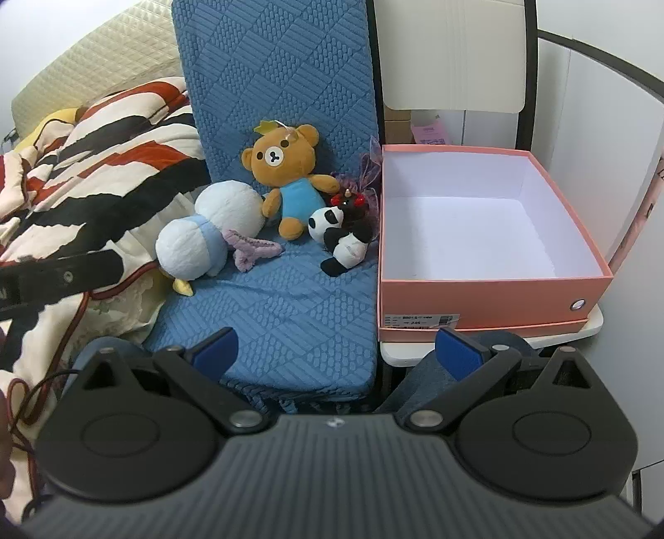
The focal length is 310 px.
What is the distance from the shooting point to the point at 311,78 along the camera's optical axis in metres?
0.45

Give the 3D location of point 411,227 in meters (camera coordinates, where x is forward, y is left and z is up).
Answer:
(0.531, -0.128, 0.060)

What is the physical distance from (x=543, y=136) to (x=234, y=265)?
2.453 ft

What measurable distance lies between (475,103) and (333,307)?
0.44 metres

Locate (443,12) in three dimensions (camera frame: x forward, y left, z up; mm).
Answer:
(371, -177, 421)

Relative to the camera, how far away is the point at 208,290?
1.604 feet

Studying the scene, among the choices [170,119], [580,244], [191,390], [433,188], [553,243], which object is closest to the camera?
[191,390]

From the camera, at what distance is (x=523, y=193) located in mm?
527

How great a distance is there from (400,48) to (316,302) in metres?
0.45

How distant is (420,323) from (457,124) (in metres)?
1.18

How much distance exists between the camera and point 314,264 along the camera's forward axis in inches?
19.82

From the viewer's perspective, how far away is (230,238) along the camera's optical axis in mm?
489

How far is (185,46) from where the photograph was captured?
41.4cm

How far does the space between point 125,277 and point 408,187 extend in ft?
1.73

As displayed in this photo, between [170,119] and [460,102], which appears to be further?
[170,119]

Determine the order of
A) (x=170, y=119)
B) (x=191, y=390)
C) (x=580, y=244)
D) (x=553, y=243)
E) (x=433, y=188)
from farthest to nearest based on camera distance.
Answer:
(x=170, y=119) → (x=433, y=188) → (x=553, y=243) → (x=580, y=244) → (x=191, y=390)

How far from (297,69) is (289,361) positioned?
0.46 metres

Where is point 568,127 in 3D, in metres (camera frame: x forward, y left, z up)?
(0.460, -0.474, 0.278)

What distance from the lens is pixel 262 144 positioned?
49.6 cm

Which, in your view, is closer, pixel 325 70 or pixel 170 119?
pixel 325 70

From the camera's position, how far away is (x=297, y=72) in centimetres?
44.6

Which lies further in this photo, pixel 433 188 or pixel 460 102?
pixel 433 188

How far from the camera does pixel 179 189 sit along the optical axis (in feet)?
1.81
